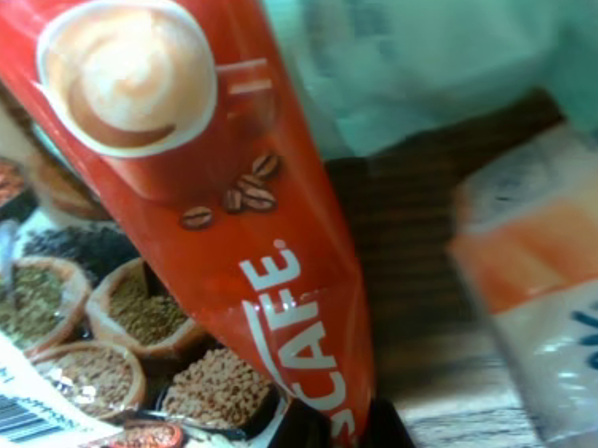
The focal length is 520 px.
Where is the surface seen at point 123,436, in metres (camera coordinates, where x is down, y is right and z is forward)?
(0.036, -0.030, 0.091)

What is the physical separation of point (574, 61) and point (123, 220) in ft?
0.199

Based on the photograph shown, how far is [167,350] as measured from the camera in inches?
3.25

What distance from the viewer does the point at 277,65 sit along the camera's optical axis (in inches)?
2.56

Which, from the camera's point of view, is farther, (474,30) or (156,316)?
(156,316)

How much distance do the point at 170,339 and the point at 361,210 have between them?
0.037m

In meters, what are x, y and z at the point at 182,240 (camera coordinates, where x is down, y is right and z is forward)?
(0.002, -0.015, 0.071)

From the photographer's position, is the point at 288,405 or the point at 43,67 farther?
the point at 288,405

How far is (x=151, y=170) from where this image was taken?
0.217 ft

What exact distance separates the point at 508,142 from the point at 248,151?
0.127ft

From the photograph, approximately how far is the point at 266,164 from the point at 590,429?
52mm

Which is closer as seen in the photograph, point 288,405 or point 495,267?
point 495,267

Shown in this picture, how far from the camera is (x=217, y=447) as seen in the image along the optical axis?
0.091 meters

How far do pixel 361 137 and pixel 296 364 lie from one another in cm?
3.5

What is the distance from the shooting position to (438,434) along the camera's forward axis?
3.84 inches

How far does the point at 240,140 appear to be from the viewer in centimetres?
6.7

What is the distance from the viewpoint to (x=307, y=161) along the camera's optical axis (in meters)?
0.071

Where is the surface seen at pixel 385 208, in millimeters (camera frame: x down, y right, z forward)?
(-3, 15, 85)

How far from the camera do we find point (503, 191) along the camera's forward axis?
0.061 metres

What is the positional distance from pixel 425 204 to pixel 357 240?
13mm

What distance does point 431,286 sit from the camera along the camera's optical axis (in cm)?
8.8
